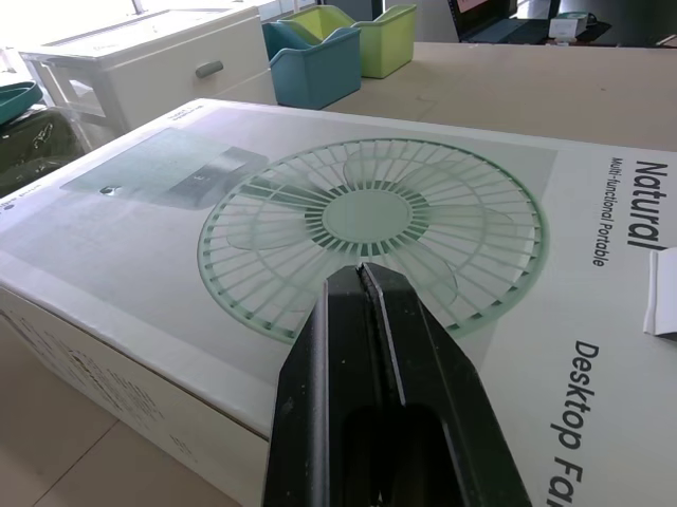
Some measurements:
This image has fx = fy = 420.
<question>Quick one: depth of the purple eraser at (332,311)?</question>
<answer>not in view</answer>
